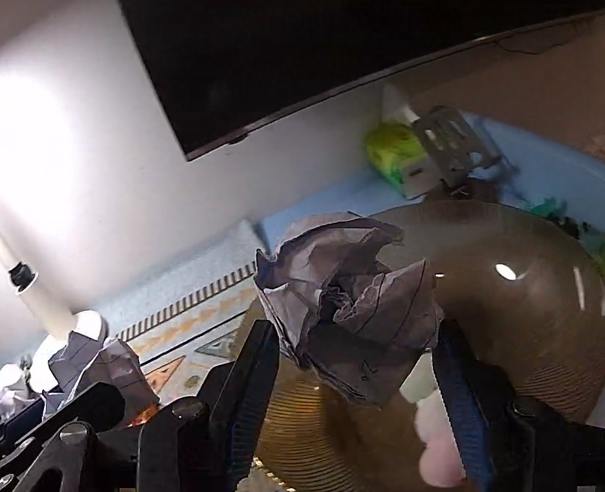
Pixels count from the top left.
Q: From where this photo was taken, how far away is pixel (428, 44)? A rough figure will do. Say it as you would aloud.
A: Seventeen inches.
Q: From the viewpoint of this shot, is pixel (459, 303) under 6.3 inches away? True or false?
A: False.
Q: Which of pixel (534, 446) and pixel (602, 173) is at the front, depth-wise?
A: Pixel (534, 446).
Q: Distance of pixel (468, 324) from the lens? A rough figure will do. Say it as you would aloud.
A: Eleven inches.
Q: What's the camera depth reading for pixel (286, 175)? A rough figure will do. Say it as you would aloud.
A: Twenty-two inches.
